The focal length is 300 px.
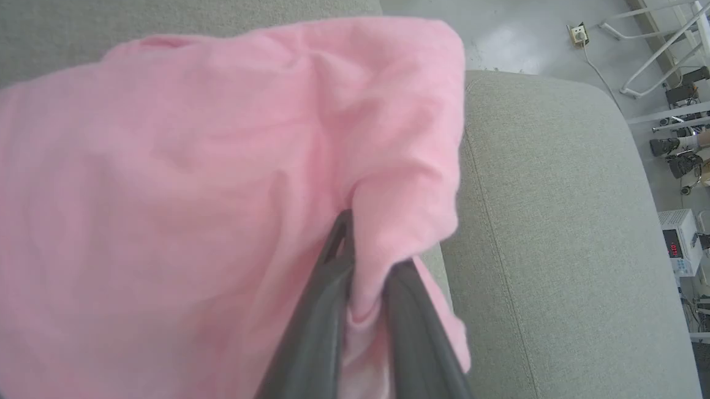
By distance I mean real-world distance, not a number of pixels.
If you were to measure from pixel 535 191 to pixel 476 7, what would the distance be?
104.9cm

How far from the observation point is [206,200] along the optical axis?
0.097 metres

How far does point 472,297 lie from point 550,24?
1.756 metres

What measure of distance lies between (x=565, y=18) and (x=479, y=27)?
3.010 ft

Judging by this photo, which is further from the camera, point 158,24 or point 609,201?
point 609,201

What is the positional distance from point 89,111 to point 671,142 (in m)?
2.643

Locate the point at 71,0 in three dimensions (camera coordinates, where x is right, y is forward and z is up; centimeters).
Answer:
(-12.6, 12.4, 8.8)

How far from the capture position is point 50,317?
9.0cm

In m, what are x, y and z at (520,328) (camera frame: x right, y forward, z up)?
(0.166, 0.305, -0.130)

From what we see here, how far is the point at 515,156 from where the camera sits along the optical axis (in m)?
0.337

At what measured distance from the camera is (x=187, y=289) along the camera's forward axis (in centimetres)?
10.0

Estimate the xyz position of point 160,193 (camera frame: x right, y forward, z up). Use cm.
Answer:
(-6.1, 9.4, 0.2)

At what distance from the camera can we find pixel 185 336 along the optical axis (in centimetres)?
10.3

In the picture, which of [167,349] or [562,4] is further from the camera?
[562,4]

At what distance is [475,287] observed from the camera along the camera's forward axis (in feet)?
0.999

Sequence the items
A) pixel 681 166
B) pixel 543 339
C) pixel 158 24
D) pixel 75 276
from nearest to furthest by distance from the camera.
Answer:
pixel 75 276 → pixel 158 24 → pixel 543 339 → pixel 681 166

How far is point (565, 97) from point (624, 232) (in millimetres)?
198

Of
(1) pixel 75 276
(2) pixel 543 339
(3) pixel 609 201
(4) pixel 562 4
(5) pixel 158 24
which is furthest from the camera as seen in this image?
(4) pixel 562 4

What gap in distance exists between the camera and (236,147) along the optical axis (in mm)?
99

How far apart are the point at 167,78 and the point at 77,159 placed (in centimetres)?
3.8

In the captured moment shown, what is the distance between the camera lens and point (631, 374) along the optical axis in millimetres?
343

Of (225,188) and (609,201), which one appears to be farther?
(609,201)

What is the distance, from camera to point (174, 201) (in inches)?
3.75
